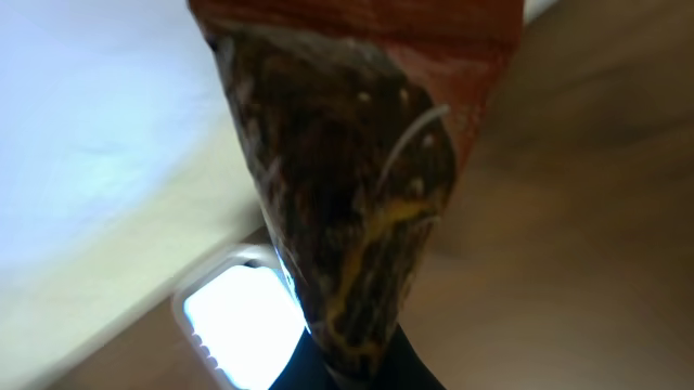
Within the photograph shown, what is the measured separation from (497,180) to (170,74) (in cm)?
20.1

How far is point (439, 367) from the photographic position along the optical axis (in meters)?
0.24

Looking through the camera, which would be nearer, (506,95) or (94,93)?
(94,93)

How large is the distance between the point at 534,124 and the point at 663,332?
13.5cm

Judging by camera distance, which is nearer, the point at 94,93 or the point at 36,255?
the point at 94,93

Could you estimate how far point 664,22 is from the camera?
0.20m

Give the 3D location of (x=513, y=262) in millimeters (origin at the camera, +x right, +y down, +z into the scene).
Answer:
(108, 44, 224)

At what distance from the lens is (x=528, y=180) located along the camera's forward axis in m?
0.23

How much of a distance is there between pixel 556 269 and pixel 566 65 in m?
0.13

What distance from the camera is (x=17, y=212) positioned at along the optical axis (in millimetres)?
188

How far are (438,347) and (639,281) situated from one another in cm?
12.3

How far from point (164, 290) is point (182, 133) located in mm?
226

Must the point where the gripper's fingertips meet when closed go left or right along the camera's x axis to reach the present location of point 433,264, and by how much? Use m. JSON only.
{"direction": "right", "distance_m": 0.063}

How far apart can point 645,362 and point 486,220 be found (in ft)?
0.36

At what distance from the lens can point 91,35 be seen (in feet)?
0.42

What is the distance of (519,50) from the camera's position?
239 millimetres

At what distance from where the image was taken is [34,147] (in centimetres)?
15.9

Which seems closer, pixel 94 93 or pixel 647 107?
pixel 94 93

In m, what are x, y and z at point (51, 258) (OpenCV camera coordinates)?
(-0.198, 0.044, 0.235)

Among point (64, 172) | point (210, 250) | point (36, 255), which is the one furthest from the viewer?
point (210, 250)

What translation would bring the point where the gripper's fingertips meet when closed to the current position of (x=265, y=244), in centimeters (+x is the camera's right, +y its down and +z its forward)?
(-7.0, 1.0, 21.7)

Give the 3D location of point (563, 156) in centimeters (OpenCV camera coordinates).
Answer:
(13.7, -2.3, 21.9)

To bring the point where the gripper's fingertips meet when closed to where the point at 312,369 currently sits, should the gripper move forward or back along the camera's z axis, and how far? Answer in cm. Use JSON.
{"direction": "back", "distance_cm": 3.7}

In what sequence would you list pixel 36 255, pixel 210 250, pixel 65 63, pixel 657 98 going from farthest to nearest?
pixel 210 250
pixel 36 255
pixel 657 98
pixel 65 63

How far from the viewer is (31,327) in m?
0.31

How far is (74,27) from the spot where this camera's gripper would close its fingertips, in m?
0.14

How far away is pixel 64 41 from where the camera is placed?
5.00 inches
